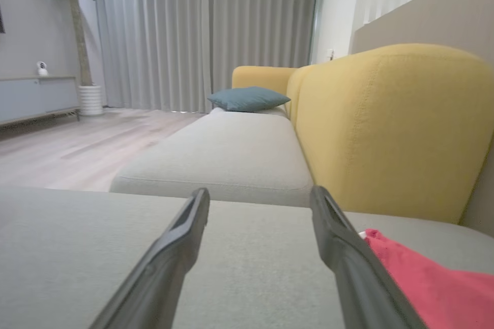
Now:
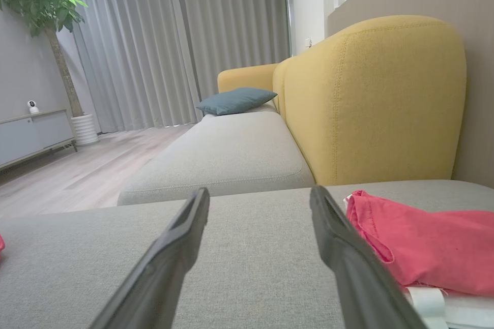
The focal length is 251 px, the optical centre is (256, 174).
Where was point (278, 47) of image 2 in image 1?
[298, 52]
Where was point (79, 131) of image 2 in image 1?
[84, 101]
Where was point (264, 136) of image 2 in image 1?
[273, 141]
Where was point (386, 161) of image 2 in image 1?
[397, 194]
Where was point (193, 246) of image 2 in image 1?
on the gripper
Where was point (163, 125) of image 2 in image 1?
[170, 109]
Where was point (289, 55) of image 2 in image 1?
[308, 62]
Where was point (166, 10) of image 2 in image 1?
out of view
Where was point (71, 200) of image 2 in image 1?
[65, 170]
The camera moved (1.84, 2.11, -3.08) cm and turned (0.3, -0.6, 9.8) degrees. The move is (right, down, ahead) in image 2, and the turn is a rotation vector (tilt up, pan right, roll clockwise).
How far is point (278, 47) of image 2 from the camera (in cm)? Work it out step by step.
Same point in image 1: (298, 52)
Lens distortion: small
Without the rotation = (298, 52) rotated by (-0.3, 0.6, -9.8) degrees = (279, 48)
Shift in x = 279 - 278 = 1 px, too small to triangulate
Depth by eye ~ 346.9 cm
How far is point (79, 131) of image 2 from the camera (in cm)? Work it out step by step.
Same point in image 1: (84, 101)
Lens distortion: small
Without the rotation = (84, 101) rotated by (-0.3, 0.6, -9.8) degrees = (78, 133)
Shift in y = 133 - 131 = 2 px, too small to triangulate
Depth by eye ~ 304.7 cm
